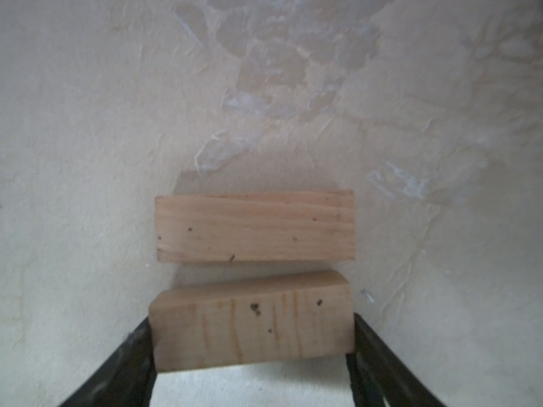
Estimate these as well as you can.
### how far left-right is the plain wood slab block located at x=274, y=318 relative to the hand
right: 9 mm

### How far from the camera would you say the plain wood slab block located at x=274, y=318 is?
roughly 83 mm

